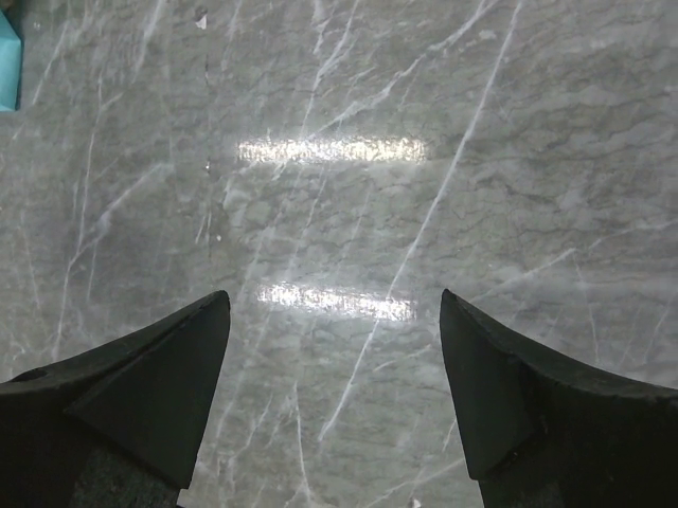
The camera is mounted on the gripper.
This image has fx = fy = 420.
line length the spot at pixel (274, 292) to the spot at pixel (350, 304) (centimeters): 6
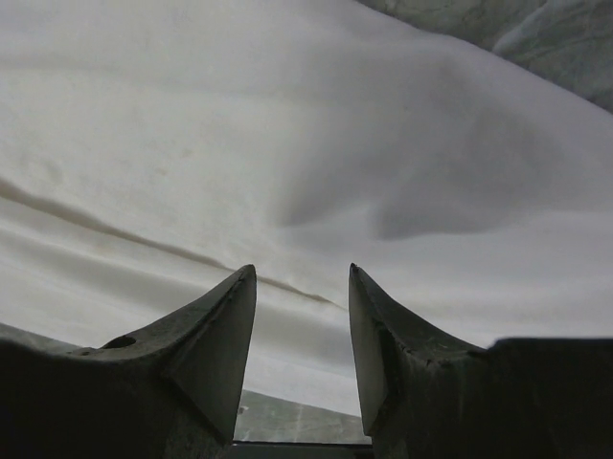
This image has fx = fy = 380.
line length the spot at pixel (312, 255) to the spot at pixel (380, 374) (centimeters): 11
